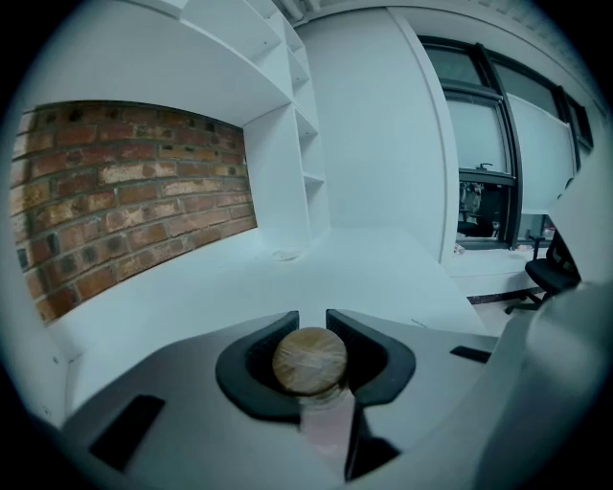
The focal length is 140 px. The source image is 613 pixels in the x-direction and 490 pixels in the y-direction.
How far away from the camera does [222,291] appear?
27.8 centimetres

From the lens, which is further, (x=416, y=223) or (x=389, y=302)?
(x=416, y=223)

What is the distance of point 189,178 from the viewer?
362mm

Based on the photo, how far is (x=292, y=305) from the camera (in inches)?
8.95

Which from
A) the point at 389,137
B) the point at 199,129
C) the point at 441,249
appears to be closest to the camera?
the point at 199,129

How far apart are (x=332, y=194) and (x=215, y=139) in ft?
1.892

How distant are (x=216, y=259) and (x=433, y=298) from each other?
0.525 meters

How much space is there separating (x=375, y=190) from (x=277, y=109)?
550 millimetres

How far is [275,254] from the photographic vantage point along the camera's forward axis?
1.559 ft

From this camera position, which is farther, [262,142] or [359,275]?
[262,142]

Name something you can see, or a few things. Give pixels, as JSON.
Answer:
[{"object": "small bottle", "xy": [309, 362]}]

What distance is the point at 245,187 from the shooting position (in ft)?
1.946

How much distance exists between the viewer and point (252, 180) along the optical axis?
1.655 ft

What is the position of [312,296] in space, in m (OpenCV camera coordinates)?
(0.008, 0.095, 0.247)

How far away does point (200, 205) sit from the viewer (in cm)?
41.1

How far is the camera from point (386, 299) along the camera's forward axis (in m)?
0.210

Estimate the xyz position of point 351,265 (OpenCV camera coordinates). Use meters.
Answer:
(0.106, 0.055, 0.338)

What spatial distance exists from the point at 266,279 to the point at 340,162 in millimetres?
643
